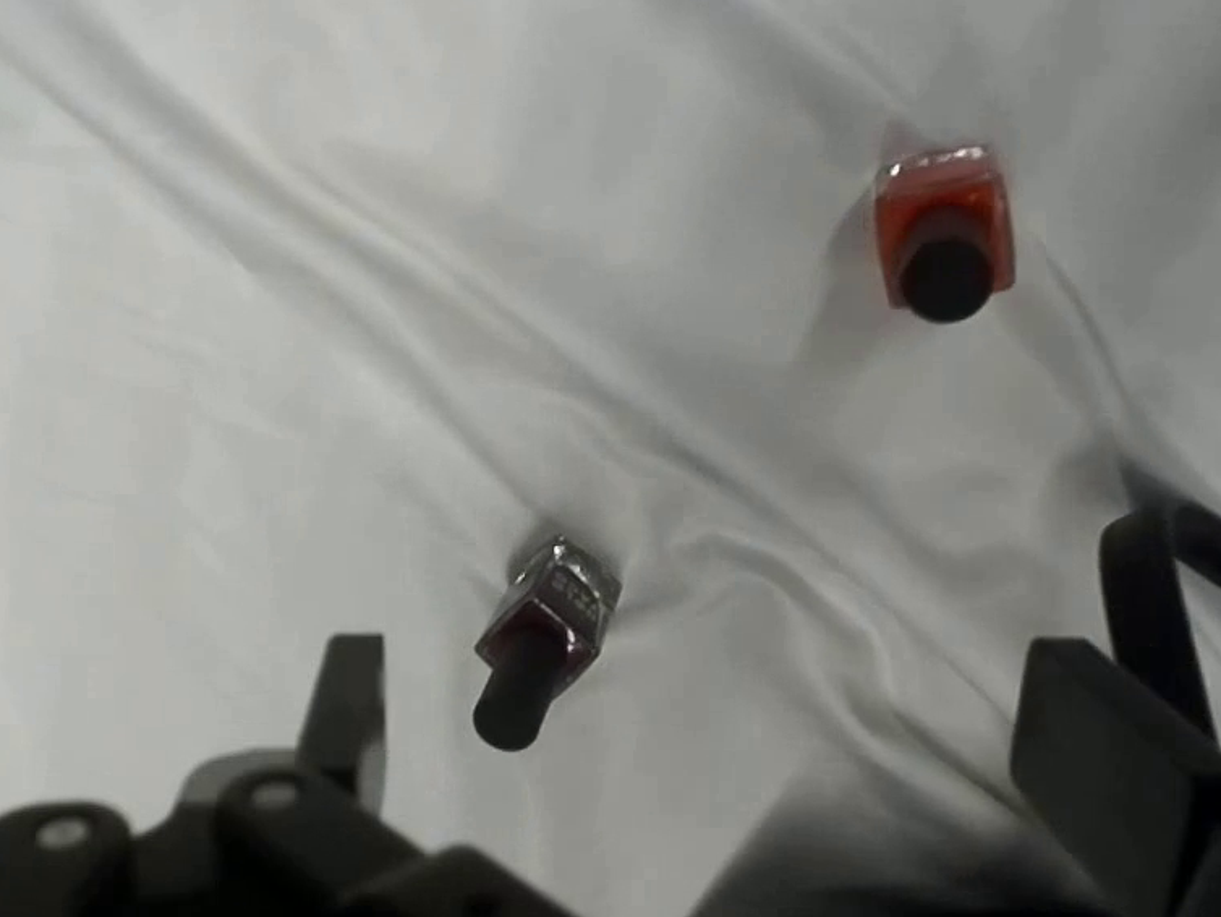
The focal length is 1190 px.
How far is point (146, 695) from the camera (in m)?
0.42
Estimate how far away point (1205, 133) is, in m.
0.28
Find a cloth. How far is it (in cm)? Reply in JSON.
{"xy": [148, 271], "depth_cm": 36.1}
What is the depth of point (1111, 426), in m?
0.31
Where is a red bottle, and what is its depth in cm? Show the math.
Position in the image: (940, 198)
Edges: (878, 245), (1010, 226)
Apparent span = √((1010 - 878)² + (245 - 226)²) = 133 px
True span ≈ 2.8 cm
Distance = focal length · true span / apparent span = 1190 · 2.8 / 133 = 25.1 cm
